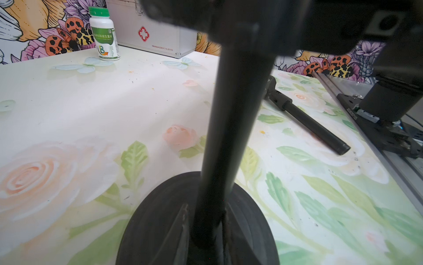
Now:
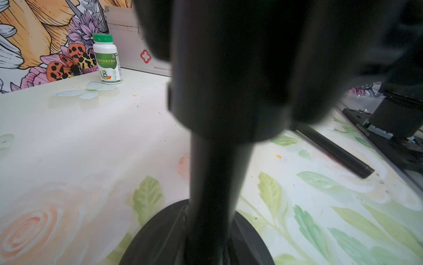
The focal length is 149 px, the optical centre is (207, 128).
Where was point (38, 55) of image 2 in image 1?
[36, 28]
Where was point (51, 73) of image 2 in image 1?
[50, 48]
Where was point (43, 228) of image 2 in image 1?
[41, 175]
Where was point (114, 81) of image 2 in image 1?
[111, 57]
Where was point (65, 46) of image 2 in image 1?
[63, 19]
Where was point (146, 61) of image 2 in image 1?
[144, 39]
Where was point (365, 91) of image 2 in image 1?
[365, 79]
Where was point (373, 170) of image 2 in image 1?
[349, 147]
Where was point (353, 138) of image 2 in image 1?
[340, 121]
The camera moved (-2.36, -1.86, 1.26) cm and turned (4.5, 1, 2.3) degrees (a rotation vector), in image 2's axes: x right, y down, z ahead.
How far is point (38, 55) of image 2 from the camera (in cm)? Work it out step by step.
In image 1: (36, 28)
Lens distortion: small, but non-square pixels can throw off triangulation
Estimated depth: about 36.7 cm
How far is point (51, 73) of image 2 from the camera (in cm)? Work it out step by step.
In image 1: (50, 48)
Lens distortion: small, but non-square pixels can throw off triangulation
Estimated depth: about 40.0 cm
